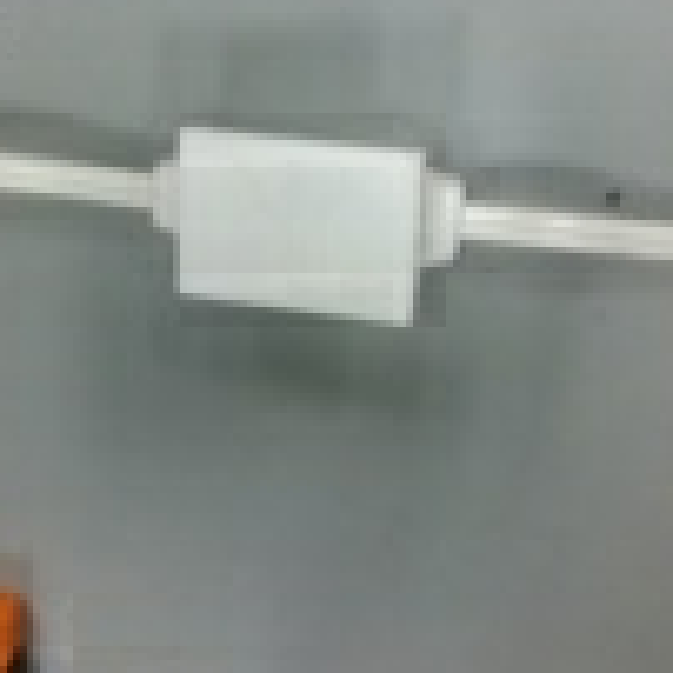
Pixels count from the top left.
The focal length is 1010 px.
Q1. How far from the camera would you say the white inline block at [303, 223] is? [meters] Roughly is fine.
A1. 0.18 m

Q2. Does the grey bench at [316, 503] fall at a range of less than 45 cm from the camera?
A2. yes

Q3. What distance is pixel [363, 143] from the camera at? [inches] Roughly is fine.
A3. 8 in

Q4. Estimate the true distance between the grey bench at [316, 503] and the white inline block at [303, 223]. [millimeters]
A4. 74 mm

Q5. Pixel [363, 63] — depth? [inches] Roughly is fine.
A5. 8 in

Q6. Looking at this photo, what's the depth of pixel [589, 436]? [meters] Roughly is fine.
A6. 0.22 m

